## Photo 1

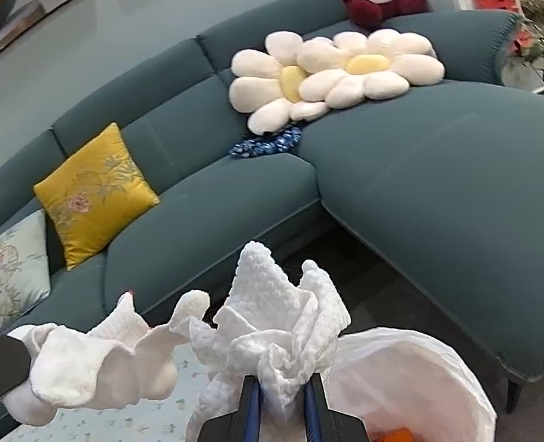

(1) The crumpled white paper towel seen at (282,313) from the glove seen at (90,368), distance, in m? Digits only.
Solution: 0.073
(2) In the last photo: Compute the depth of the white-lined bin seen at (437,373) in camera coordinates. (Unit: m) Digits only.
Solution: 0.337
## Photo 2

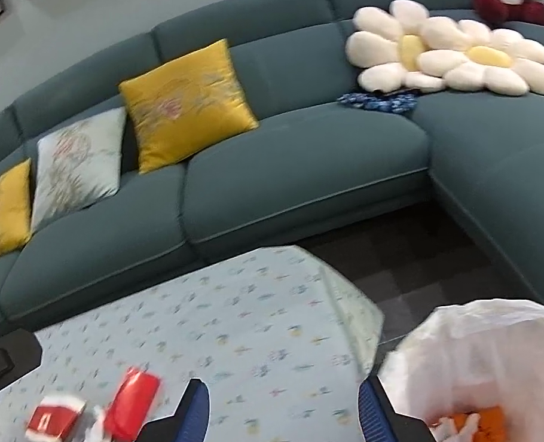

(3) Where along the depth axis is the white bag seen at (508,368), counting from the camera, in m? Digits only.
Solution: 0.368
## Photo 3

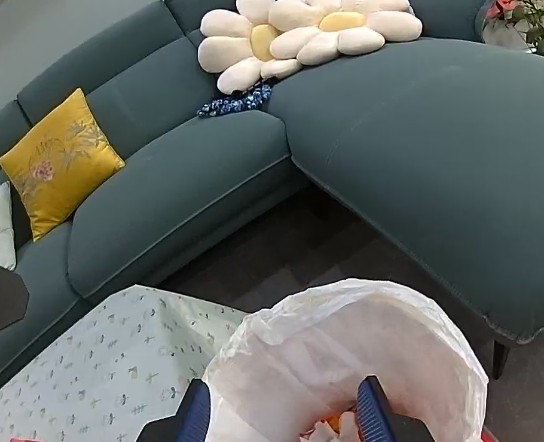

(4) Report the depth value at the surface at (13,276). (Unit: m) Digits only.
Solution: 0.096
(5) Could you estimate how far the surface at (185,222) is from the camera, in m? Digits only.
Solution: 0.936
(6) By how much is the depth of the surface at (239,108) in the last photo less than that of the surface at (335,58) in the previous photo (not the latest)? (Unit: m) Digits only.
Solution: 0.247
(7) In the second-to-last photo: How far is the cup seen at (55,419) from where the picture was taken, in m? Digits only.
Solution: 0.383
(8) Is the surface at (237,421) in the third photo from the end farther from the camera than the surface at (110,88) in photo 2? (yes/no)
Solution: no
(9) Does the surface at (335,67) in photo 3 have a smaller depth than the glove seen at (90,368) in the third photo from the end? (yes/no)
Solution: no
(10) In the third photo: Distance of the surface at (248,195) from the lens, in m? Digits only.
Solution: 0.981
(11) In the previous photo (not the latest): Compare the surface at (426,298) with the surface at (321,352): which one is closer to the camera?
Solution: surface at (321,352)
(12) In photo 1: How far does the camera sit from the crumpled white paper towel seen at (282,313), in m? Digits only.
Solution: 0.131
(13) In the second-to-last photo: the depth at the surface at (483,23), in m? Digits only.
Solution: 1.327
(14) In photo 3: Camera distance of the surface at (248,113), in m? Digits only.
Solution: 1.070
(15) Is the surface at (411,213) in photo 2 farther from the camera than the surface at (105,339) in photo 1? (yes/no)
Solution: yes
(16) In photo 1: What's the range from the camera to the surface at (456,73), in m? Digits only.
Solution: 1.179
